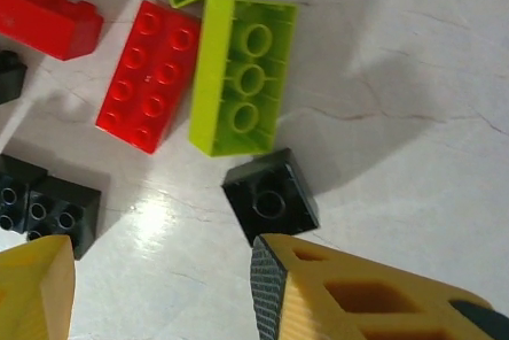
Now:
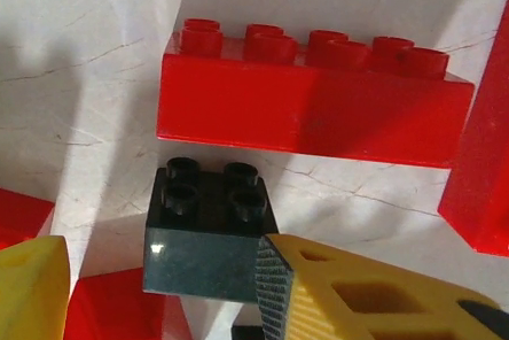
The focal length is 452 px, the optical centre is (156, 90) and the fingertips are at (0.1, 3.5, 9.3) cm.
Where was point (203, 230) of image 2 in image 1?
out of view
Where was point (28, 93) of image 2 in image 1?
out of view
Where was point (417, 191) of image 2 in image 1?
[101, 99]
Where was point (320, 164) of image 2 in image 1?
[56, 67]
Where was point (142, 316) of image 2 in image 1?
out of view
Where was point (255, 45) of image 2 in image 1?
out of view
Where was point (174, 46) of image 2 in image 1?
out of view
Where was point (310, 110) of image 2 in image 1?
[7, 13]
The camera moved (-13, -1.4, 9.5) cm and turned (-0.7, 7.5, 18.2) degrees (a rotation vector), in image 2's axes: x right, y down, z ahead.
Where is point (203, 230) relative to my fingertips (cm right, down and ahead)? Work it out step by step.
Match in image 1: out of view, so can't triangulate
Estimated depth ≈ 10.4 cm
Right of the camera = (x - centre x) × depth / focal length = (203 - 156) × 10.4 / 452 = 1.1 cm
Down from the camera = (y - centre y) × depth / focal length = (230 - 90) × 10.4 / 452 = 3.2 cm
Offset = (right, down, depth) - fingertips = (1.1, 3.2, 10.4) - (0.1, 3.5, 9.3) = (1.0, -0.3, 1.1) cm
If I closed now, would that point be between the fingertips? maybe
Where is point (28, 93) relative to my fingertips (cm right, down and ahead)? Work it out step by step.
Match in image 1: out of view, so can't triangulate
Estimated depth ≈ 13.2 cm
Right of the camera = (x - centre x) × depth / focal length = (28 - 156) × 13.2 / 452 = -3.7 cm
Down from the camera = (y - centre y) × depth / focal length = (93 - 90) × 13.2 / 452 = 0.1 cm
Offset = (right, down, depth) - fingertips = (-3.7, 0.1, 13.2) - (0.1, 3.5, 9.3) = (-3.8, -3.4, 3.9) cm
If I closed now, would that point be between the fingertips? no
